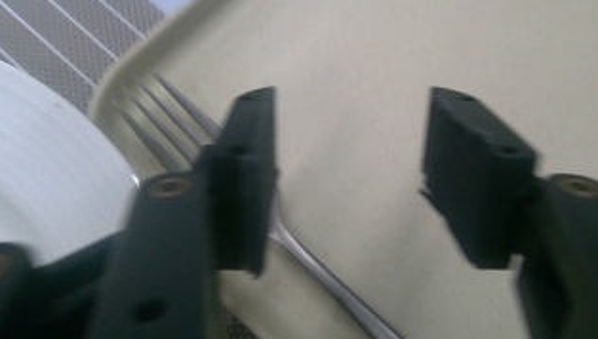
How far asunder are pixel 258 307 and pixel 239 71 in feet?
0.277

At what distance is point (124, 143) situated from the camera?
5.81 inches

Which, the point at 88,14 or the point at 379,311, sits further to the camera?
the point at 88,14

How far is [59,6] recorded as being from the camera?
161mm

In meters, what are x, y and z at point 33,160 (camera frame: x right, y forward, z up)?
(-0.073, 0.119, 0.002)

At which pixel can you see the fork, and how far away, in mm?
(341,299), 140 mm

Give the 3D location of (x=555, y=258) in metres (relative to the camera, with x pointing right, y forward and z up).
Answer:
(0.043, 0.066, -0.015)

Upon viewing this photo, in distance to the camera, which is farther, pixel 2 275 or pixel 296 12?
pixel 296 12

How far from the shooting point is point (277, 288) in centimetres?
14.1

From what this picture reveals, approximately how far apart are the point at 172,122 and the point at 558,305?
128 mm

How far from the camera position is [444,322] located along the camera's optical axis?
141 millimetres

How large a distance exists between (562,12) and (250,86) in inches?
5.23

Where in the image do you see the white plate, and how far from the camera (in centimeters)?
[8, 172], 12.0 centimeters

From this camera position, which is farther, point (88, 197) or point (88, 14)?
point (88, 14)

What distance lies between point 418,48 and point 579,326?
123 mm

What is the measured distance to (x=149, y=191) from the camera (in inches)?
3.16

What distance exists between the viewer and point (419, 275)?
0.469 ft

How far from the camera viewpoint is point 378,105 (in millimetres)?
154

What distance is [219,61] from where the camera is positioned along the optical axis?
0.512ft
